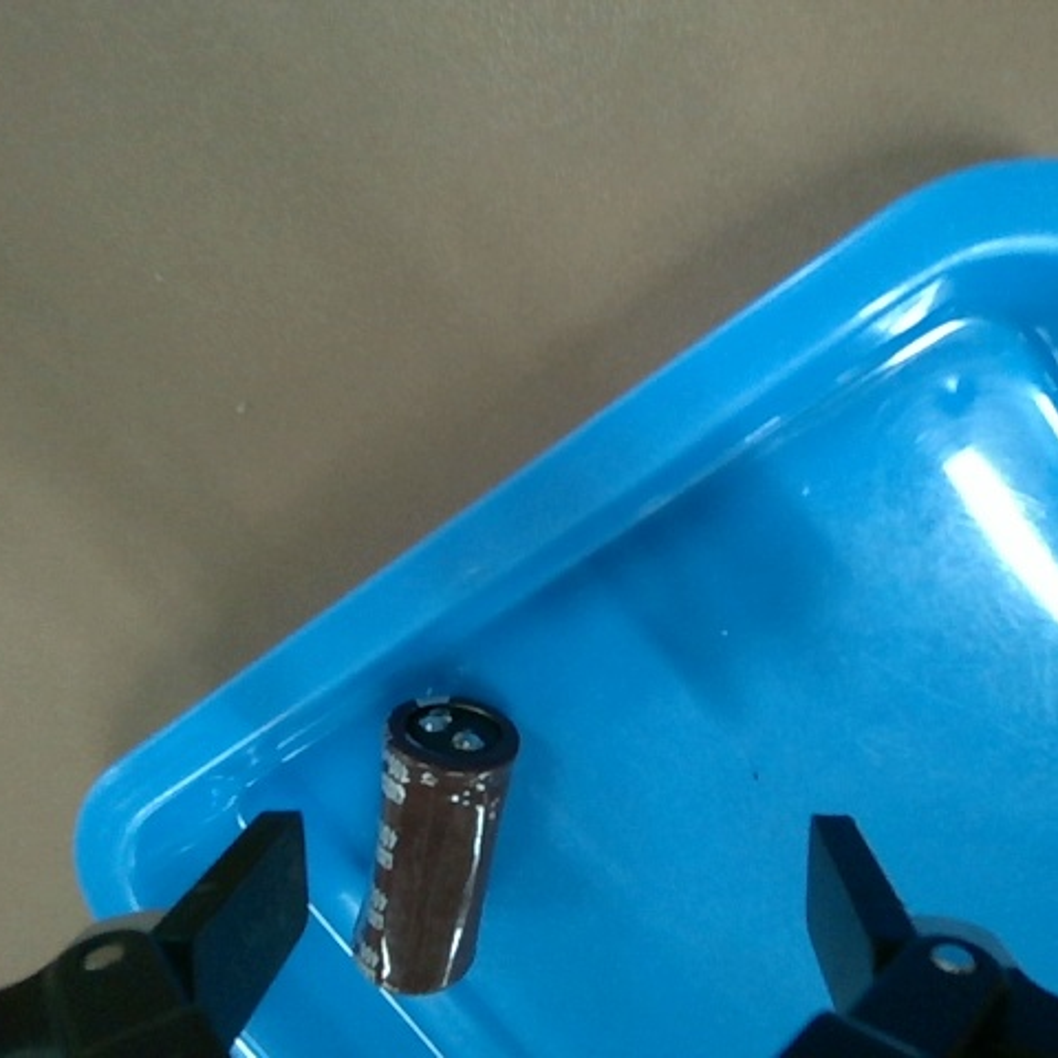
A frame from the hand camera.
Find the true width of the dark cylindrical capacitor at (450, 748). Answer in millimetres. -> It's about 24 mm across.
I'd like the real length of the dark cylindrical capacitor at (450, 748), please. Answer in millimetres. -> Looks like 67 mm.
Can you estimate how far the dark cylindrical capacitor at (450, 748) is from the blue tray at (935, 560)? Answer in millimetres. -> 109 mm or so.
